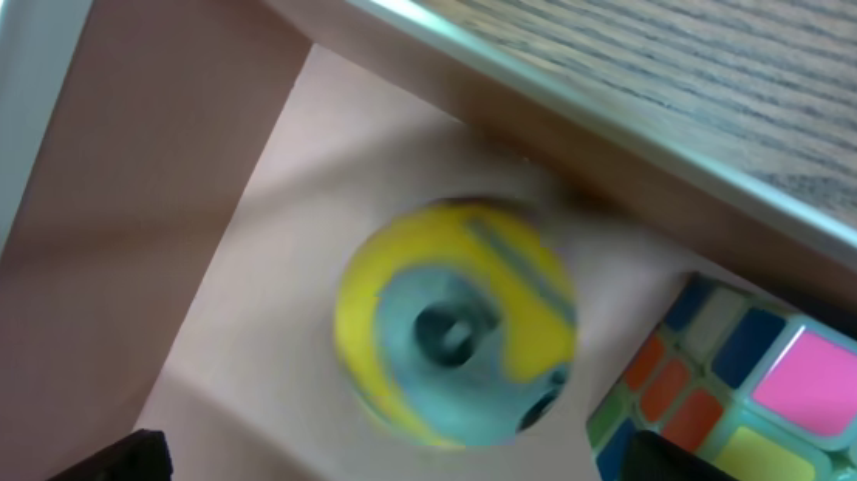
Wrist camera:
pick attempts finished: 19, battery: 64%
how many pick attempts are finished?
19 pick attempts
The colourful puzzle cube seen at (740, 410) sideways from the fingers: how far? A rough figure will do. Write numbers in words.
Six centimetres right.
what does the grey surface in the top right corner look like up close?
it has a wood-grain pattern with darker wavy lines running along it.
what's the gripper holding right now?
nothing, it looks empty
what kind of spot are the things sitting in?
a pale, flat-bottomed space with raised sides, like a drawer or box
